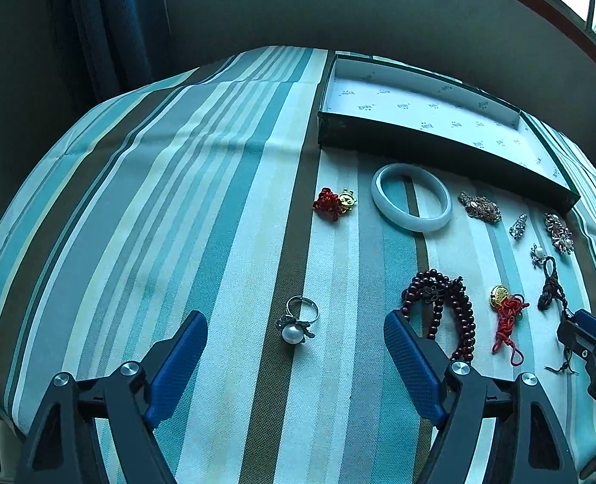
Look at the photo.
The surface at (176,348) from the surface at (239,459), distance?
7.6 cm

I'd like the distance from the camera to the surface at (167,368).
7.3 cm

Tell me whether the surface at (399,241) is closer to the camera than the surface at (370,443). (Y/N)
N

